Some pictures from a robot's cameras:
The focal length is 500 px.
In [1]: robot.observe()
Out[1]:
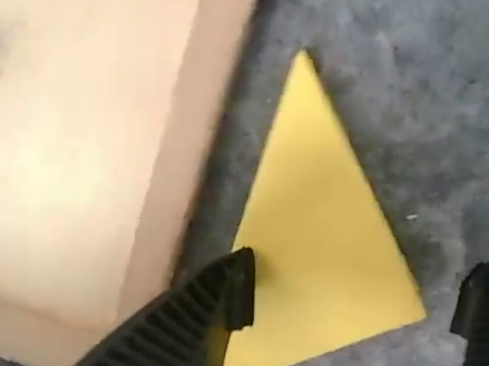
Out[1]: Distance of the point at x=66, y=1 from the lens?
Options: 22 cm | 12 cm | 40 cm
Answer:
12 cm
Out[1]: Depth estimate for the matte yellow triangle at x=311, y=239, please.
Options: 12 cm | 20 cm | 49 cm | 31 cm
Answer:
12 cm
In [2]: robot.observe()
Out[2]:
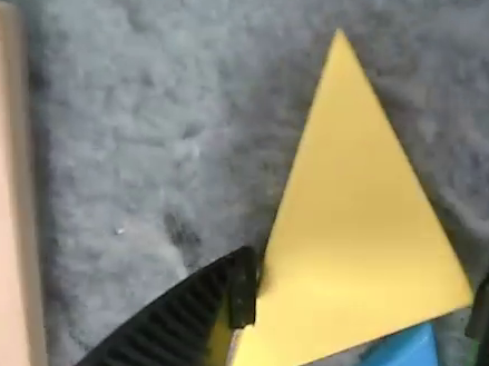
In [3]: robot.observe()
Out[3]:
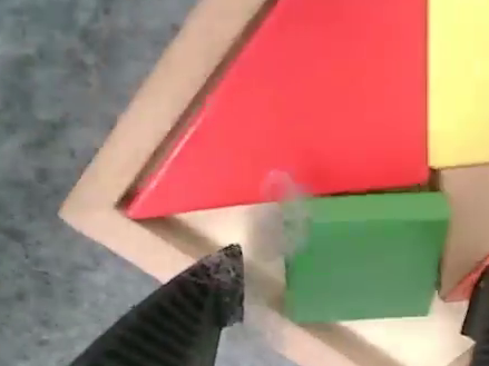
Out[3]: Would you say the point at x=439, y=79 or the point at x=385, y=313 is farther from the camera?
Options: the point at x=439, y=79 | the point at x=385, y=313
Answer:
the point at x=385, y=313
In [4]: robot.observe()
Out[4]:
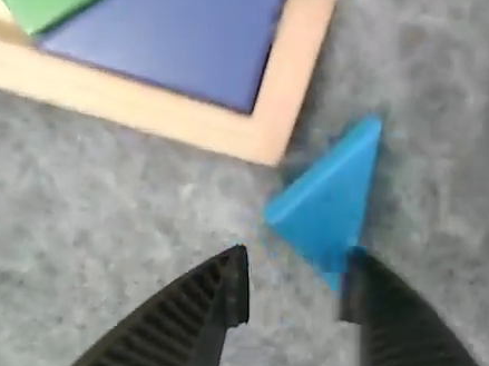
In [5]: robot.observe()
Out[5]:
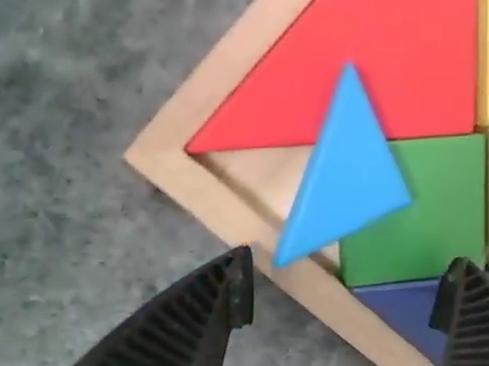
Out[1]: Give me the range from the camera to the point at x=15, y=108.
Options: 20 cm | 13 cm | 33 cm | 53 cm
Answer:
13 cm
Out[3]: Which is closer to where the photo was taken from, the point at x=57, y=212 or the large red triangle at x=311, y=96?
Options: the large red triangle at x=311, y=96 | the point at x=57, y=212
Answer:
the large red triangle at x=311, y=96
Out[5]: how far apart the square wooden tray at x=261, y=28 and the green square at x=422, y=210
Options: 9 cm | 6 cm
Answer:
6 cm
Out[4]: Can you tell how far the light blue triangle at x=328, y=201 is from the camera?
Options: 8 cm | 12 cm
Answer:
12 cm
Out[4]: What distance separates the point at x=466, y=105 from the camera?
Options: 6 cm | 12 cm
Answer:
12 cm
